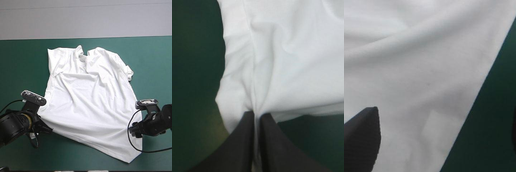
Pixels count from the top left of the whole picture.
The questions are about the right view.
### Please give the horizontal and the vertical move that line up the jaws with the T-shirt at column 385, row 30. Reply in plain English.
Just 0.040 meters left and 0.037 meters up.

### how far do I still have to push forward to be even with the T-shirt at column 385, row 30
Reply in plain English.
Around 0.054 meters forward.

